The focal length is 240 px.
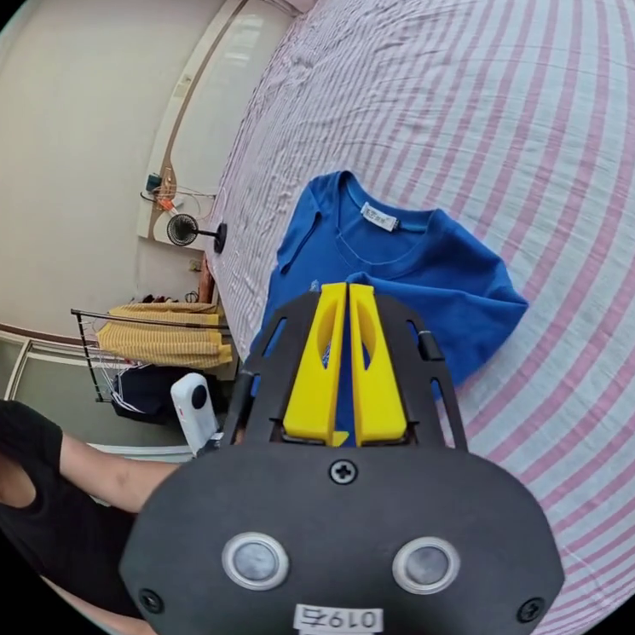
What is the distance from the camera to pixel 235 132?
1.356 m

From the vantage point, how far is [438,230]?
221 millimetres

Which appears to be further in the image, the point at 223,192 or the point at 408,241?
the point at 223,192

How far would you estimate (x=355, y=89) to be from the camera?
38.2cm

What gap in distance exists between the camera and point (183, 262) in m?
1.973

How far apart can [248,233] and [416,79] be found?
0.816 metres

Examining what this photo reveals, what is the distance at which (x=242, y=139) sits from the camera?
1.293 metres

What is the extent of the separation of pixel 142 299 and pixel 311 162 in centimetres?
227.7

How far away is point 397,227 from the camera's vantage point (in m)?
0.293

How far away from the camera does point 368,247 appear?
345 millimetres

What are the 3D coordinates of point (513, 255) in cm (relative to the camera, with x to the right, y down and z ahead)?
(19.1, -5.6, 17.7)

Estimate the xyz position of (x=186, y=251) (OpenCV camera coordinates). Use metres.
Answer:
(-1.189, -0.549, 1.917)

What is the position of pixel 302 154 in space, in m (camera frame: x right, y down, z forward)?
(-0.055, -0.467, 0.589)

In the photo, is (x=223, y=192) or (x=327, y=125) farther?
(x=223, y=192)

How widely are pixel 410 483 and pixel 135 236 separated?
2.365 m

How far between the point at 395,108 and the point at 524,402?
45.3 centimetres

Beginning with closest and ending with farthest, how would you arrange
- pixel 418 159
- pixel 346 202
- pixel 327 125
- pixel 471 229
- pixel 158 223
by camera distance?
1. pixel 471 229
2. pixel 418 159
3. pixel 346 202
4. pixel 327 125
5. pixel 158 223

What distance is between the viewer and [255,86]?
1176mm

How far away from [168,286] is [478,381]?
246.2cm

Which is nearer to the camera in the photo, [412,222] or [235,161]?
[412,222]

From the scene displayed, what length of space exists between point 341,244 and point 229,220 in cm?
112.4

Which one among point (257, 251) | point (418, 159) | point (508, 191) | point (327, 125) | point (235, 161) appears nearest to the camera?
point (508, 191)

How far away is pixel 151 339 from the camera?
3.966 ft
